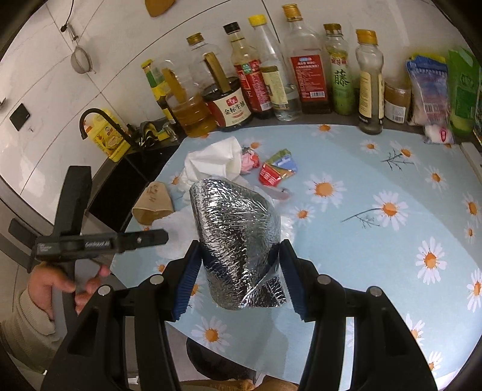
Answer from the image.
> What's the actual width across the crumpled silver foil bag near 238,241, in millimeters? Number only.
49
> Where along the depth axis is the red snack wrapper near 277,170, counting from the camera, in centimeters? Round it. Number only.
28
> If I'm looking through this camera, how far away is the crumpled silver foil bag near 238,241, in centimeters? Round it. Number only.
10
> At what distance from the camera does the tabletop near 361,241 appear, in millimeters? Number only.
189
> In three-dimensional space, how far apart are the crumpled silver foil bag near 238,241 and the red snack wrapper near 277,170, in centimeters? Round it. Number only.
20
